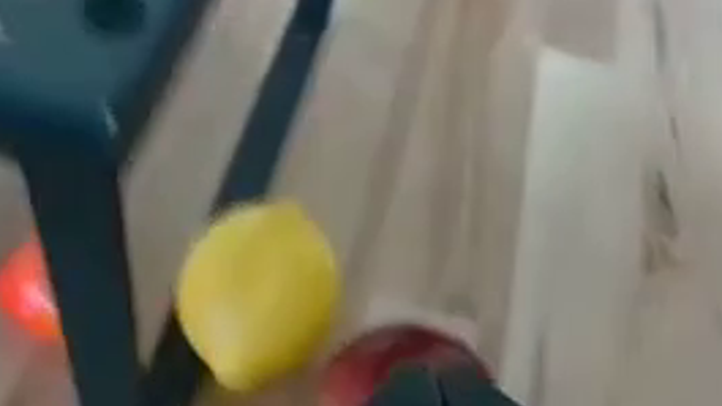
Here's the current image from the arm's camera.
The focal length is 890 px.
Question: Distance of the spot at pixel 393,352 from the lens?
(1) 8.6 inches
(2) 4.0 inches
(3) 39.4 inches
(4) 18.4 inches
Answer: (1)

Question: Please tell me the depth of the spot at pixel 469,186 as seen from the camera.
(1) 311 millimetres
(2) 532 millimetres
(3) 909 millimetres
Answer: (1)

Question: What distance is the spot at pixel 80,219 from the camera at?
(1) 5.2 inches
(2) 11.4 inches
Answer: (1)

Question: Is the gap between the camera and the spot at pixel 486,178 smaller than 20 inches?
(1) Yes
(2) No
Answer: (1)

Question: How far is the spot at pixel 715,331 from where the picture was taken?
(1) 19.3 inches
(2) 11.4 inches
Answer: (2)

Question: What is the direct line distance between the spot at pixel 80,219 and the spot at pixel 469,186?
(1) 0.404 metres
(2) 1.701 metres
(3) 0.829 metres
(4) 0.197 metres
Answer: (4)

